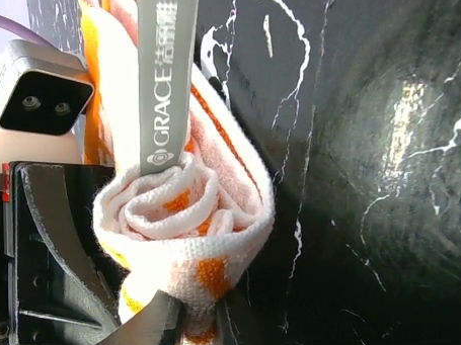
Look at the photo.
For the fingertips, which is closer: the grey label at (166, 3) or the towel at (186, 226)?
the towel
